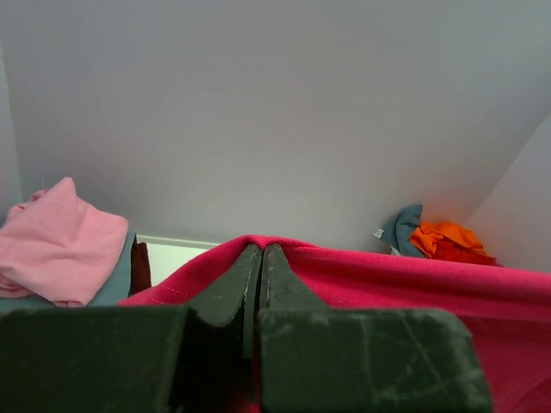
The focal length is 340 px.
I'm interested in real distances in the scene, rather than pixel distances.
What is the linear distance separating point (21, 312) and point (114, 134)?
28.80 inches

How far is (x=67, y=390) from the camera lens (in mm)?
29

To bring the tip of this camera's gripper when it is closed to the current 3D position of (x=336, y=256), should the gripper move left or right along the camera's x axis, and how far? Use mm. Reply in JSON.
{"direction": "right", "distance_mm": 31}

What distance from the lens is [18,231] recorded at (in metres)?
0.535

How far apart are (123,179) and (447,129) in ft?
2.531

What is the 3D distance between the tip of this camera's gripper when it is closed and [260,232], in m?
0.759

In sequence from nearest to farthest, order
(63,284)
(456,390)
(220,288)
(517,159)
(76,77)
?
1. (456,390)
2. (220,288)
3. (63,284)
4. (76,77)
5. (517,159)

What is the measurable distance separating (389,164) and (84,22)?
702mm

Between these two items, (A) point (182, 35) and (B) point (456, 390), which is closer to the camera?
(B) point (456, 390)

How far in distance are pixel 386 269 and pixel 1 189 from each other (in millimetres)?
730

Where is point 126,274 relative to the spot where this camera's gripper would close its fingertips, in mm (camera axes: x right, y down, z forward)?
(-282, 103, 487)

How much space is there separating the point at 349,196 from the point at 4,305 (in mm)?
740

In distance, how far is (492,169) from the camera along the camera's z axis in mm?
926

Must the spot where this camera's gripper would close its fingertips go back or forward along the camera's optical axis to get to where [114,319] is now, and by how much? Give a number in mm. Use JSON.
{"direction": "back", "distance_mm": 117}

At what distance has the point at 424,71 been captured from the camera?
0.721m

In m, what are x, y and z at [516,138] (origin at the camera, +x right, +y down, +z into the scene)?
(0.628, -0.193, 0.878)

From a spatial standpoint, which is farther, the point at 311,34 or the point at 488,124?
the point at 488,124

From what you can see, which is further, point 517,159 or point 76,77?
point 517,159

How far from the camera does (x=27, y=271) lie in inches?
20.26

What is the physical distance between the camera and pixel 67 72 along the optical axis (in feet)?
1.958

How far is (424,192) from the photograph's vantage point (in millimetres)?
930

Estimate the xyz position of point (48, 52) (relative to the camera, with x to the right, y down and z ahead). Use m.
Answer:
(-0.395, -0.273, 0.573)

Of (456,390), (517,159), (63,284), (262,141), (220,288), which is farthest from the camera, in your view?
(517,159)

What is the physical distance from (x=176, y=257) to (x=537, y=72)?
0.950 metres

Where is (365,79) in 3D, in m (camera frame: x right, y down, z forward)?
(0.185, -0.278, 0.707)

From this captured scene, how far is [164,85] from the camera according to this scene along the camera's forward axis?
2.098 feet

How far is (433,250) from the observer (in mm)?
842
